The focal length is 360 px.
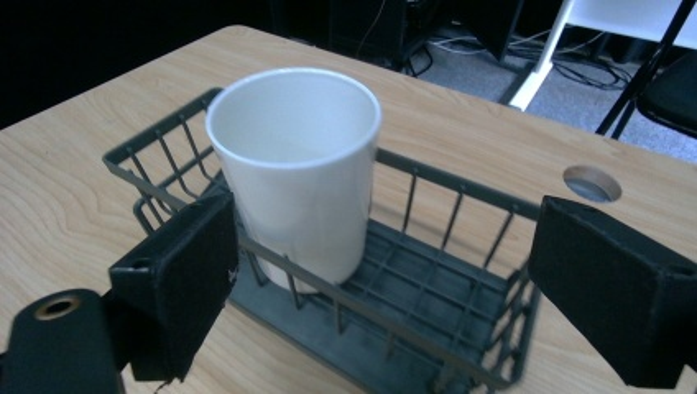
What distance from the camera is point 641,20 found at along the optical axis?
136.6cm

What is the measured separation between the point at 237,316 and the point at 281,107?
5.78 inches

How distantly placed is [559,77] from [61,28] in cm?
188.6

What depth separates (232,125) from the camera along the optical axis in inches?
6.60

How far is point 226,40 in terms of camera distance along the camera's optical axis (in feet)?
1.772

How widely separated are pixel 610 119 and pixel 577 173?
0.663 m

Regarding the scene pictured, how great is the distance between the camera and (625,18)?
4.536 ft

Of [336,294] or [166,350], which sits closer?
[166,350]

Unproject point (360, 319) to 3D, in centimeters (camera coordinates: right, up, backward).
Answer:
(0.8, -7.6, -22.1)

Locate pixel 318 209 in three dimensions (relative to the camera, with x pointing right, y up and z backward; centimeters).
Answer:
(-1.2, -0.5, -15.0)

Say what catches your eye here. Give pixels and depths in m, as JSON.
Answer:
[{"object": "basket", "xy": [461, 363], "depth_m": 0.130}, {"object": "cup", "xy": [293, 173], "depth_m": 0.132}]

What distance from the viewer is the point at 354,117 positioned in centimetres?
17.8

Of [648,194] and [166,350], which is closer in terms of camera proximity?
[166,350]

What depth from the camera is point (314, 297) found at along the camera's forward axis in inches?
9.09

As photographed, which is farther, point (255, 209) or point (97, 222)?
point (97, 222)

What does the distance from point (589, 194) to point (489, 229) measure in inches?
5.02

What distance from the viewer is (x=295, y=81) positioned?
18.0 centimetres

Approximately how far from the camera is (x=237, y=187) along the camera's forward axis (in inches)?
5.99
